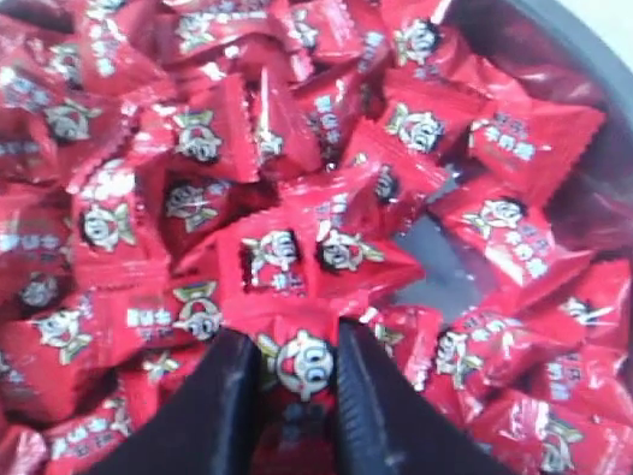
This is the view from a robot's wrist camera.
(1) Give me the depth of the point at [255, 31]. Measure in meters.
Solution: 0.161 m
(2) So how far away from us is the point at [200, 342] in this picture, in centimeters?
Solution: 15.0 cm
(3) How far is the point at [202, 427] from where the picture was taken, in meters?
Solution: 0.079 m
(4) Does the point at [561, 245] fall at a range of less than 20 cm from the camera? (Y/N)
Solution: Y
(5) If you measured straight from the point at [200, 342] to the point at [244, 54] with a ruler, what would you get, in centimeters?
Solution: 7.9 cm
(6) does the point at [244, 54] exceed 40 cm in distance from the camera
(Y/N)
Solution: N
